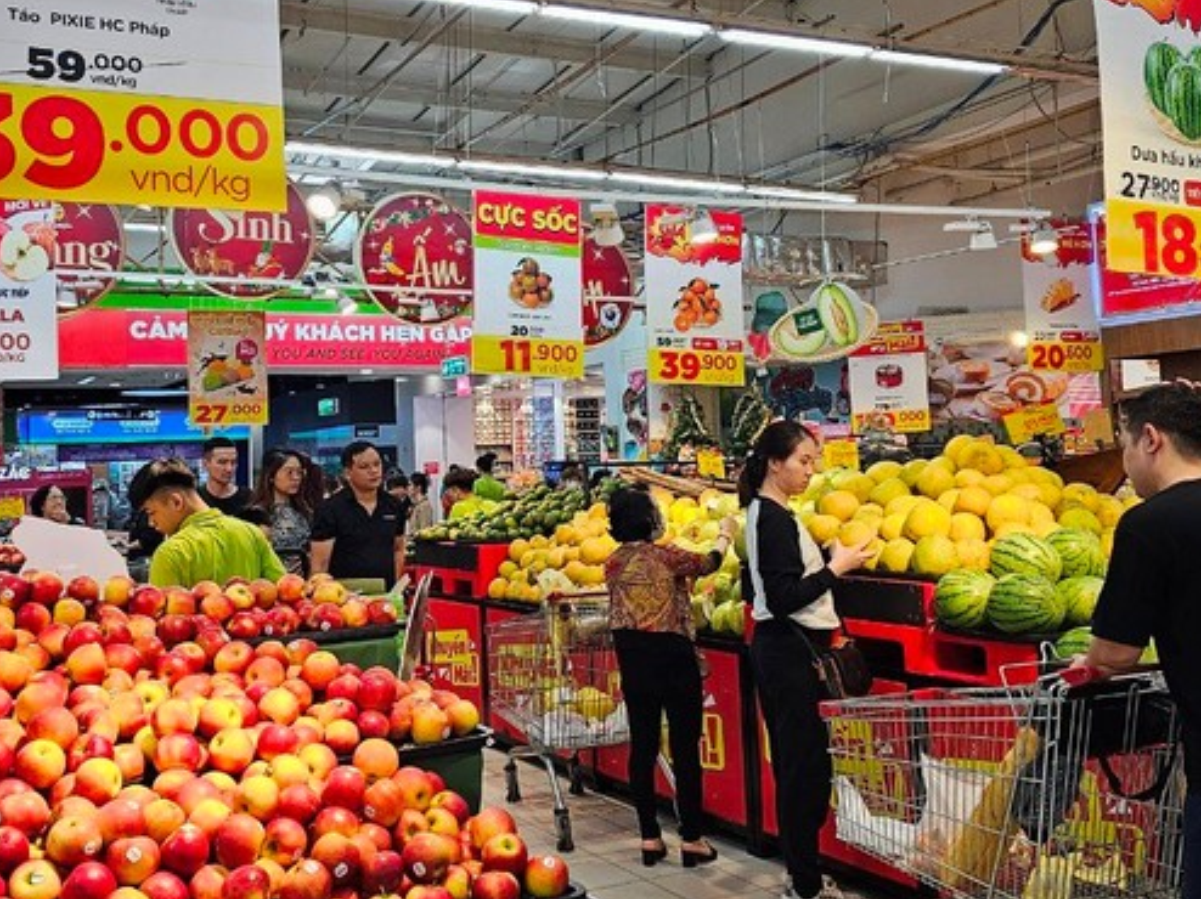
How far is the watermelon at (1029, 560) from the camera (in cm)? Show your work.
Endpoints: (988, 553), (1061, 560)
True size ≈ 26.1 cm
Apparent size = √((1061 − 988)² + (560 − 553)²) = 73 px
Focal length ≈ 1210 px
Depth = focal length × true size / apparent size = 1210 × 26.1 / 73 = 432.6 cm
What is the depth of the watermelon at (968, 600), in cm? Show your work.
Endpoints: (965, 568), (965, 631)
True size ≈ 22.2 cm
Apparent size = 631 − 568 = 63 px
Depth = focal length × true size / apparent size = 1210 × 22.2 / 63 = 426.4 cm
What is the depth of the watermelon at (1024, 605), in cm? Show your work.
Endpoints: (985, 605), (1065, 605)
True size ≈ 26.7 cm
Apparent size = 1065 − 985 = 80 px
Depth = focal length × true size / apparent size = 1210 × 26.7 / 80 = 403.8 cm
